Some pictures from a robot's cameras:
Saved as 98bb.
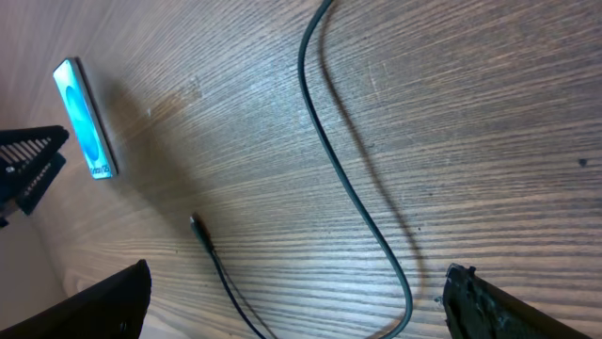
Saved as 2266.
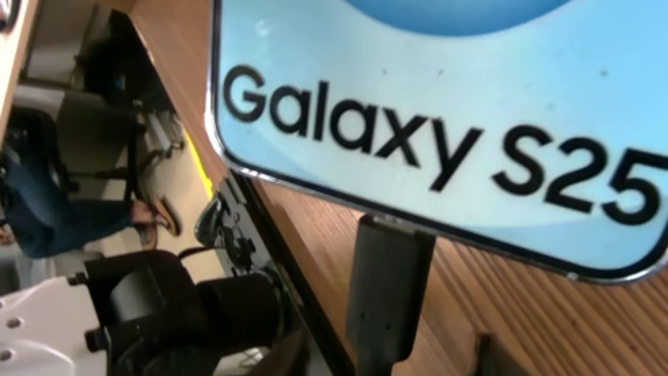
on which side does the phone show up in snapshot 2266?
Right.

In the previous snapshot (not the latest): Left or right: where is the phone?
Left.

